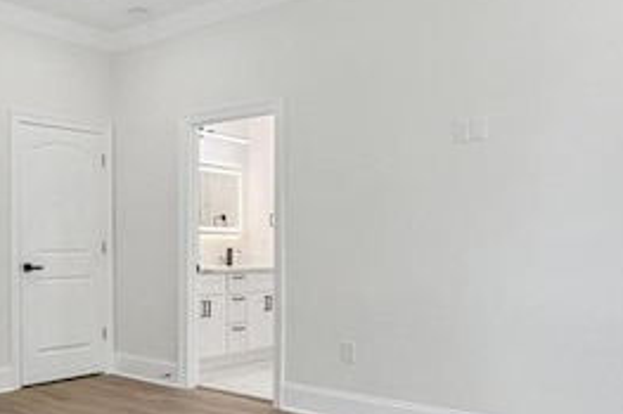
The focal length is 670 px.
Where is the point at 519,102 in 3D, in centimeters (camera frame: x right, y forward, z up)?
(107, 384, 54)

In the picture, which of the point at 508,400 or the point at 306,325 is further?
the point at 306,325

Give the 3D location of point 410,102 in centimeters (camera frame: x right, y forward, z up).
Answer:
(56, 420, 61)

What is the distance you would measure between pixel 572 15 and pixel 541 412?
80.8 inches

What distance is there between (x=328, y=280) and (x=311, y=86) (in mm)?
1306

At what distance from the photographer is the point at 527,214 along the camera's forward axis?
12.4ft

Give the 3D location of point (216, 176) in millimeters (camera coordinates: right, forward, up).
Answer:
(-1051, 7107, 315)

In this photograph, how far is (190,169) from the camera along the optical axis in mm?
5279

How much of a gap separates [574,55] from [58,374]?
4224mm

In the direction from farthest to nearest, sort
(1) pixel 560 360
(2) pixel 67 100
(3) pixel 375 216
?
1. (2) pixel 67 100
2. (3) pixel 375 216
3. (1) pixel 560 360

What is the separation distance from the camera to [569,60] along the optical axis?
3.72m

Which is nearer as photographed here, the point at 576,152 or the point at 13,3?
the point at 576,152

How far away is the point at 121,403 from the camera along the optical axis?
454 cm

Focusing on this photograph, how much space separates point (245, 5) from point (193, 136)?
3.47ft

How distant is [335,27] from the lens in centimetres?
453

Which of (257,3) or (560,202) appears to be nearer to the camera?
(560,202)

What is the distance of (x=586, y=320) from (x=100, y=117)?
4.02m

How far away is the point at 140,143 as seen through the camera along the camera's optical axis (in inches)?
218

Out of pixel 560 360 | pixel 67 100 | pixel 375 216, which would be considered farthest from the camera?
pixel 67 100

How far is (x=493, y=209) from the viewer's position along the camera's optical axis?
12.8 feet

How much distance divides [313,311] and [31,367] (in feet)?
7.60

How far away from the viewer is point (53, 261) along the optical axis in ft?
16.9

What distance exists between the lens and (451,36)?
4080 mm
